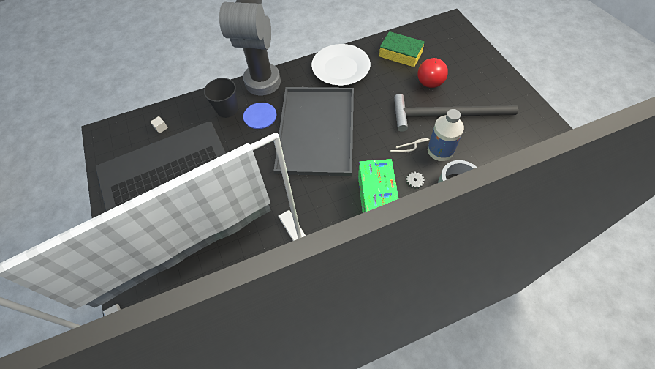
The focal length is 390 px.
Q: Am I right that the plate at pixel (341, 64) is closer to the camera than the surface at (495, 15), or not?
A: yes
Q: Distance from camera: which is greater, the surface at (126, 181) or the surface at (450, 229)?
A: the surface at (126, 181)
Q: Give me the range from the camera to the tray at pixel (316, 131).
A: 1048 millimetres
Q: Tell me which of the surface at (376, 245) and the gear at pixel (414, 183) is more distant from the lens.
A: the gear at pixel (414, 183)
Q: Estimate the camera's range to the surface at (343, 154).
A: 1007 millimetres
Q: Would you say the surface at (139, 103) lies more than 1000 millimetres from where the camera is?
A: yes
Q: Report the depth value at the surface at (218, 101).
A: 1013 millimetres
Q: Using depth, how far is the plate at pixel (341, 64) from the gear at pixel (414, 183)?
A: 455 millimetres
